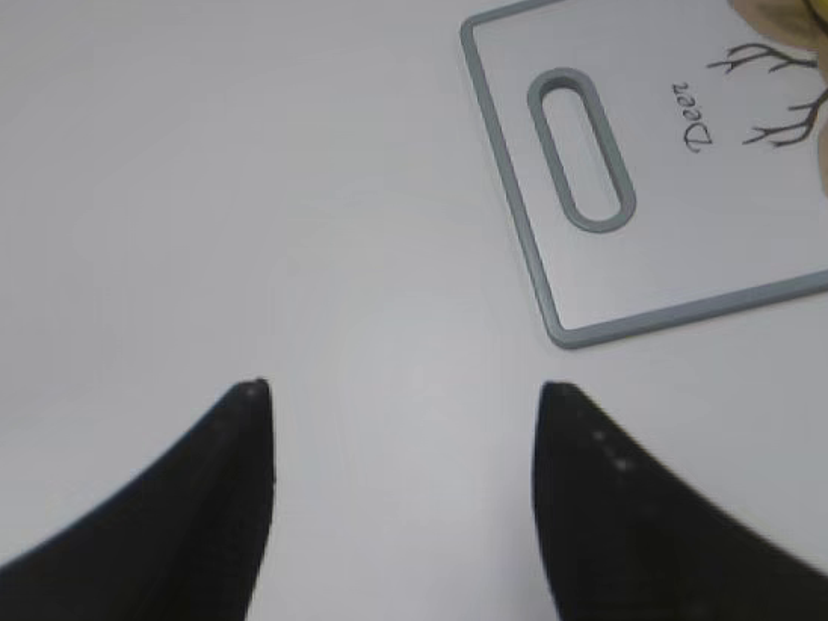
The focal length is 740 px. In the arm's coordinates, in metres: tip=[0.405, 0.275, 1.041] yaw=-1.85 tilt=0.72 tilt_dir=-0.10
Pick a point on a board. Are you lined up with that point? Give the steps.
Board: at (686, 280)
Where the gripper would land if lowered straight down: (478, 487)
Offset right in the picture ≈ 0.113 m
Offset up in the picture ≈ 0.104 m
Picture right, in the arm's axes = (cos(yaw), sin(yaw)) = (cos(-1.85), sin(-1.85)) = (-0.276, -0.961)
Picture up, in the arm's axes = (-sin(yaw), cos(yaw)) = (0.961, -0.276)
Move = offset right · picture right + offset up · picture up = 0.113 · (-0.276, -0.961) + 0.104 · (0.961, -0.276) = (0.069, -0.137) m
Target = tip + move = (0.405, 0.275) + (0.069, -0.137) = (0.474, 0.138) m
Distance to move = √(0.069² + (-0.137)²) = 0.153 m
Lined up (within 0.02 m)? 0.153 ≥ 0.02, so no
